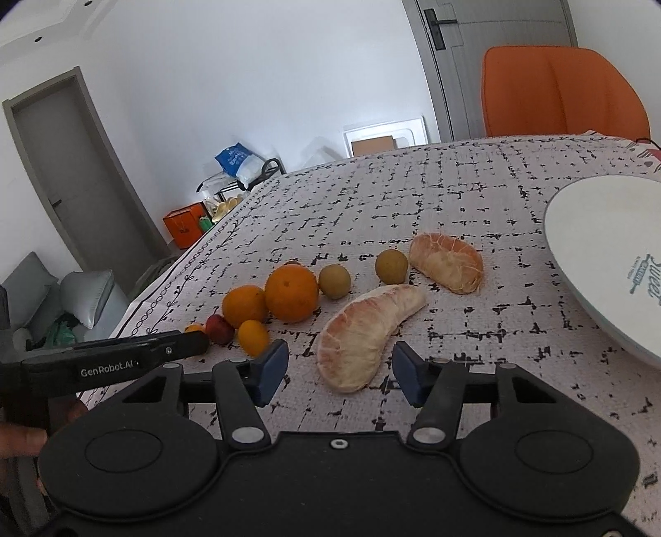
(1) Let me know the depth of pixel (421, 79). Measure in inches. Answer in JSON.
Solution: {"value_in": 52.7}
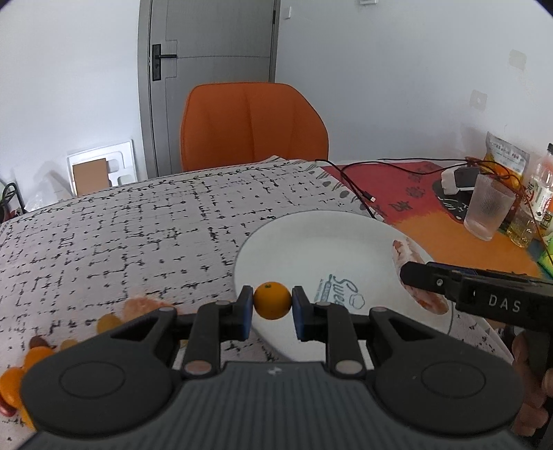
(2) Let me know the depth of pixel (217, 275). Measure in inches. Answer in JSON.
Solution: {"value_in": 10.1}
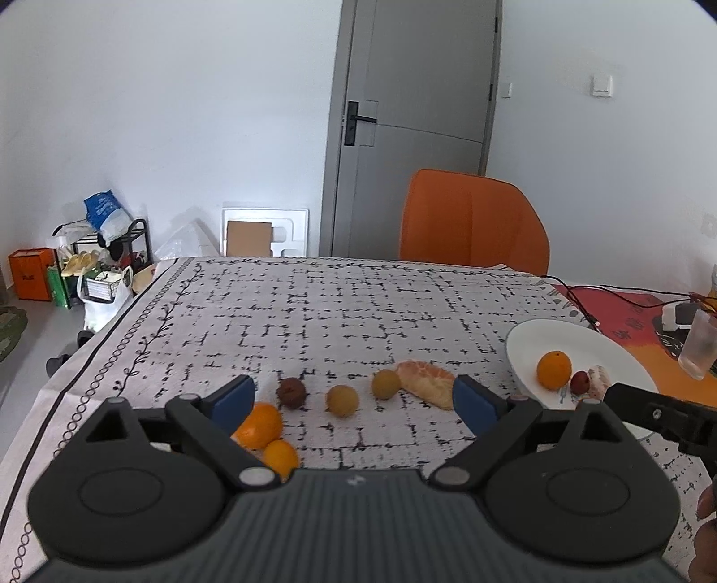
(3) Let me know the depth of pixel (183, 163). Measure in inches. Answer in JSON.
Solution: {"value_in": 59.0}
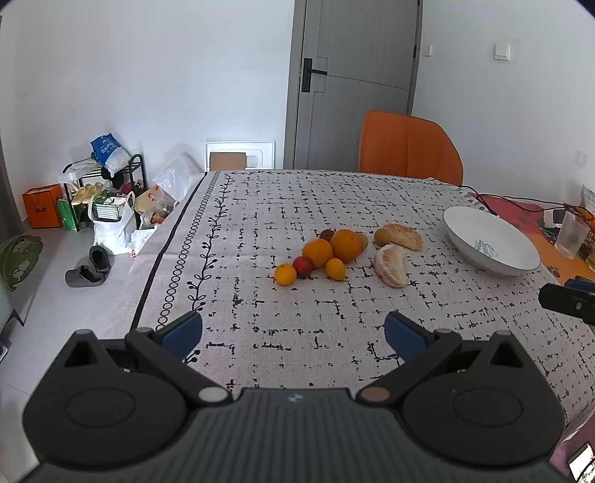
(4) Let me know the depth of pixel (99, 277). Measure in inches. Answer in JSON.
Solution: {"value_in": 51.3}
